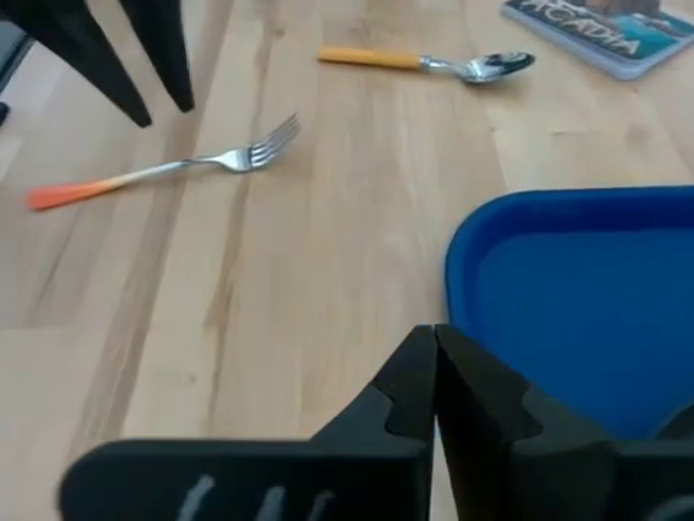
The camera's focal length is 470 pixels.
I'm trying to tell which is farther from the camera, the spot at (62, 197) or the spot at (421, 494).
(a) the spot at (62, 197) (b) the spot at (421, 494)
(a)
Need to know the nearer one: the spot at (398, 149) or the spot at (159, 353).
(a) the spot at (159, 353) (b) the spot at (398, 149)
(a)
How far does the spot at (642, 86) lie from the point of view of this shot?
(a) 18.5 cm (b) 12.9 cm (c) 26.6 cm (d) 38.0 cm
(d)
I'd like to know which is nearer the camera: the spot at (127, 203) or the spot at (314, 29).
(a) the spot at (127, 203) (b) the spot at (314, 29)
(a)
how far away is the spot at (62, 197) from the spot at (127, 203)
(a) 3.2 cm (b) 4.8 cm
(b)
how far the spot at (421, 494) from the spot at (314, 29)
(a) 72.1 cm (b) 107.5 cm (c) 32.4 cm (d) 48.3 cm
(d)
